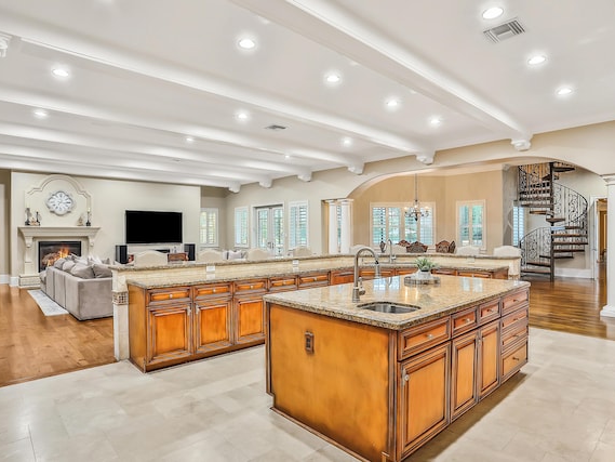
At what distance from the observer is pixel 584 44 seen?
12.1ft

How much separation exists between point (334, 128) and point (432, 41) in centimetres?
241

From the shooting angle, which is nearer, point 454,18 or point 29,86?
point 454,18

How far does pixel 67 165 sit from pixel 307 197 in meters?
5.86

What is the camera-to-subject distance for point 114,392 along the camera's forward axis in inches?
132

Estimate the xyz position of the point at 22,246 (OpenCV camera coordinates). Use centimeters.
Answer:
(-716, 38, 973)

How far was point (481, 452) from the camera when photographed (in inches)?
97.9

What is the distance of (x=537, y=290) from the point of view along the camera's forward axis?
8871 millimetres

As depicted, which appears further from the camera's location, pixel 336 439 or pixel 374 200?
pixel 374 200

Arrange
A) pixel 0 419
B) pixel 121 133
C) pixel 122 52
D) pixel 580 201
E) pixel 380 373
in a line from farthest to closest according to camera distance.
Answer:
pixel 580 201, pixel 121 133, pixel 122 52, pixel 0 419, pixel 380 373

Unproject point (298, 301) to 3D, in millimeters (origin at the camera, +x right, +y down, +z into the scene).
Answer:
(-63, 500, 2792)

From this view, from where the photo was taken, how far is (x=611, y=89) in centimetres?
477

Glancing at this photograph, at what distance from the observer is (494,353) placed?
325 cm

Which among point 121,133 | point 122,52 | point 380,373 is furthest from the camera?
point 121,133

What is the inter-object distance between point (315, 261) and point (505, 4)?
13.5ft

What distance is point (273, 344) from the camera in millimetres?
3010

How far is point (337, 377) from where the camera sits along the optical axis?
251 centimetres

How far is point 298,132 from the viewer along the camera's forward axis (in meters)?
6.79

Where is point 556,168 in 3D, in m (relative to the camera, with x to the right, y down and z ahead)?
(7.10, -1.79, 11.34)

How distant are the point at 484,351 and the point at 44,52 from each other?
174 inches

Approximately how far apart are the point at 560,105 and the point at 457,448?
4823mm

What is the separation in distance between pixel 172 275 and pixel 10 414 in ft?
6.17
